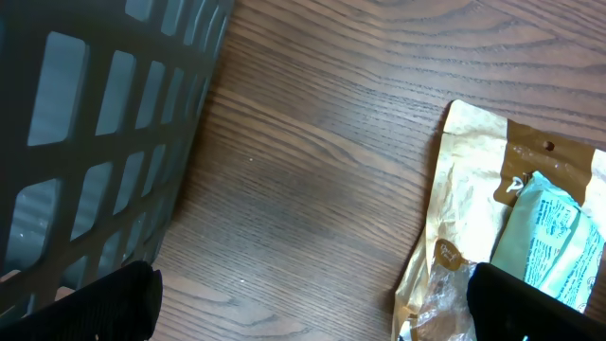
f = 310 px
camera depth of the teal packet	19 centimetres.
hand lateral shift for the teal packet	16 centimetres to the right.
